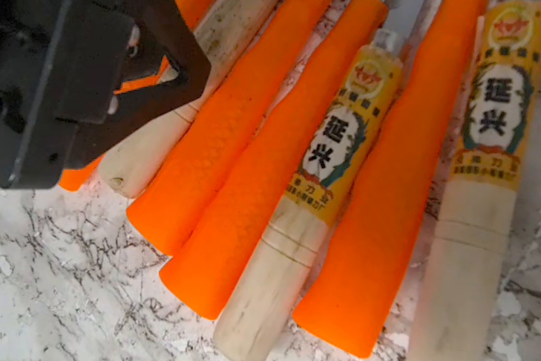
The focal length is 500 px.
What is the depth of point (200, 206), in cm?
21.9
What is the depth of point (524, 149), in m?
0.174
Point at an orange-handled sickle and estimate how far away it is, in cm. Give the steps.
Position in the image: (201, 275)
Edges: (184, 301), (383, 2)
Span in the image = sqrt((383 - 184)^2 + (301 - 2)^2) = 359 px
True span ≈ 14.4 cm
Distance = focal length * true span / span in the image = 500 * 14.4 / 359 = 20.1 cm
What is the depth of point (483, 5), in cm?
19.7
